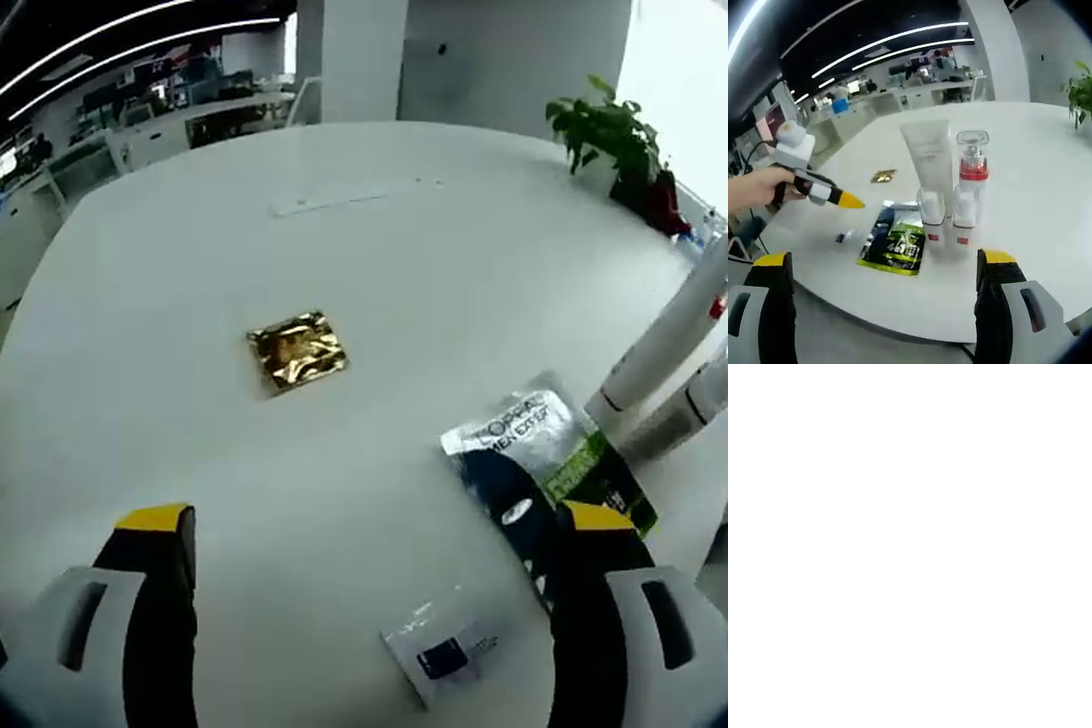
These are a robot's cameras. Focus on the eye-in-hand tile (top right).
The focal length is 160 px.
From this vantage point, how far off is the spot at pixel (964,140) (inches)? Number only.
6.8
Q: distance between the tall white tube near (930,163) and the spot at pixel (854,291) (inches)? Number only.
9.1
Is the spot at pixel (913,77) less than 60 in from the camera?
no
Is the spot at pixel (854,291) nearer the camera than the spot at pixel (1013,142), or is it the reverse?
spot at pixel (854,291)
